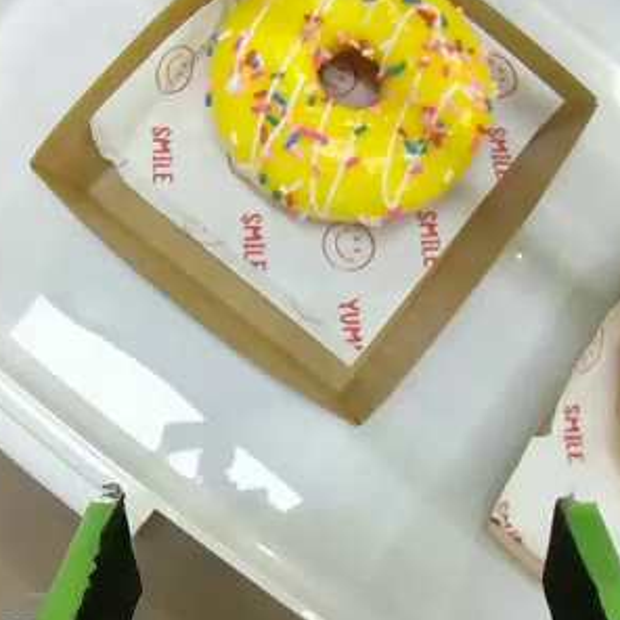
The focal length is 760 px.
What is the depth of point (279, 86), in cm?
23.0
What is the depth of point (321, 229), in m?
0.257
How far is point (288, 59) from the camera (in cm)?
23.2
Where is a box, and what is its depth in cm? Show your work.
Pixel: (82, 176)
Endpoints: (159, 15), (483, 274)
Apparent size = √((483 - 159)² + (274 - 15)²) = 415 px
Actual size ≈ 13.6 cm
Depth = focal length · actual size / apparent size = 760 · 13.6 / 415 = 24.9 cm
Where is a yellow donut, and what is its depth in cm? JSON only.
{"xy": [338, 164], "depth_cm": 23.0}
